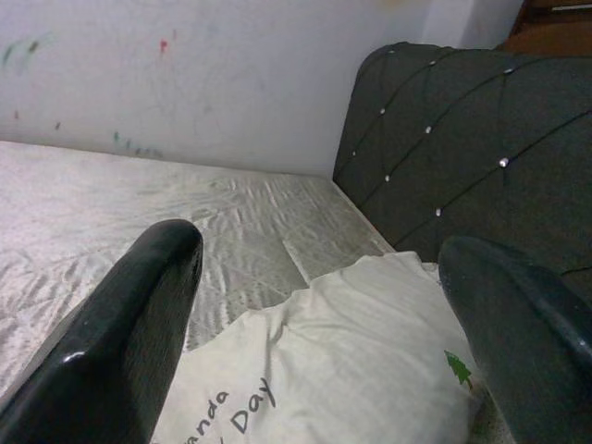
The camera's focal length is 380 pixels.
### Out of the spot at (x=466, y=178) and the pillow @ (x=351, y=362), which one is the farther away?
the spot at (x=466, y=178)

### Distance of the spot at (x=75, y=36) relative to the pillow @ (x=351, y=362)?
~1.302 meters

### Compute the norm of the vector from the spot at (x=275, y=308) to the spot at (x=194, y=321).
~0.217 meters

